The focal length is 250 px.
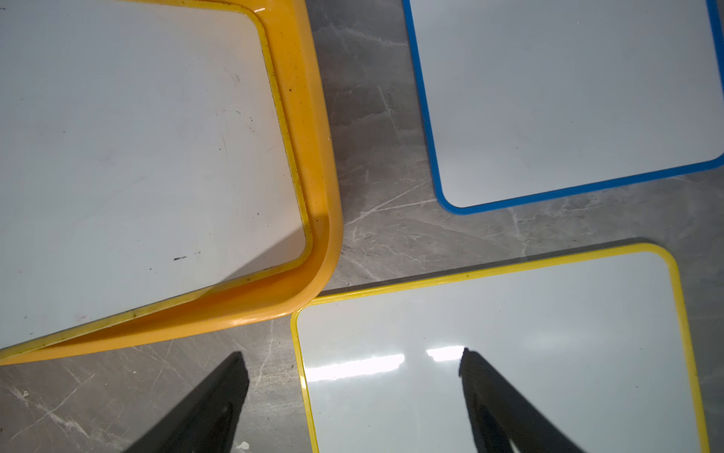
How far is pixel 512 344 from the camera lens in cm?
20.7

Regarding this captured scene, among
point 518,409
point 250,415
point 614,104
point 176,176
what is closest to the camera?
point 518,409

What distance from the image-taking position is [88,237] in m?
0.136

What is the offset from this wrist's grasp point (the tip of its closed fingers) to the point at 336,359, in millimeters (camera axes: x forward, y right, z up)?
(131, -17, -64)

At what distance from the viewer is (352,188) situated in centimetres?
22.1

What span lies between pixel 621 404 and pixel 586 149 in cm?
18.7

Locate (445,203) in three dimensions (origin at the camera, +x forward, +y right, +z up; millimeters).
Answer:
(208, 74, 14)

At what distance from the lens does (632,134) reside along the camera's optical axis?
0.630ft

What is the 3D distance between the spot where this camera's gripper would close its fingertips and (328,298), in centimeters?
13.3

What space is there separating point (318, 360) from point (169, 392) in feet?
0.518

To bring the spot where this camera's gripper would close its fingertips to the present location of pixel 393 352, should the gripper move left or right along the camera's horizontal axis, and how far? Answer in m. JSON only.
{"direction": "right", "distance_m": 0.033}

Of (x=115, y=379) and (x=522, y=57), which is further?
(x=115, y=379)

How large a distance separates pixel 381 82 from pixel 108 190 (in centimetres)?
20.0

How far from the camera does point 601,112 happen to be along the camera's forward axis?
19.5 centimetres

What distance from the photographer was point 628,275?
0.639 ft

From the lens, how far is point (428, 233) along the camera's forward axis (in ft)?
0.702

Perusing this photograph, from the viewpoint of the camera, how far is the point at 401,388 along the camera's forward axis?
21.9cm

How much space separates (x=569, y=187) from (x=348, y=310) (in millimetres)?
201

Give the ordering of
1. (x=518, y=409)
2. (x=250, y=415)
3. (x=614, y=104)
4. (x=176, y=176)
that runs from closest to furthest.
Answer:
(x=518, y=409) < (x=176, y=176) < (x=614, y=104) < (x=250, y=415)

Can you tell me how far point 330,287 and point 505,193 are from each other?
0.162m

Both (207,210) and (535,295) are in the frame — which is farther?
(535,295)

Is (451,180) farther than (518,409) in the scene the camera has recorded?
Yes

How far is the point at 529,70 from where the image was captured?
0.200m

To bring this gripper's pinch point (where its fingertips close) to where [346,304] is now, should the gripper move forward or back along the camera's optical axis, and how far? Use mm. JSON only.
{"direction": "forward", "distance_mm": 128}

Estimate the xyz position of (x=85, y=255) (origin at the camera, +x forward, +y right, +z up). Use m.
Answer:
(0.135, -0.144, -0.017)

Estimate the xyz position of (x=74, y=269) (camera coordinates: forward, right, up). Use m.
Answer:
(0.133, -0.147, -0.023)

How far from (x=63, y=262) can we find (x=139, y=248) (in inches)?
1.21
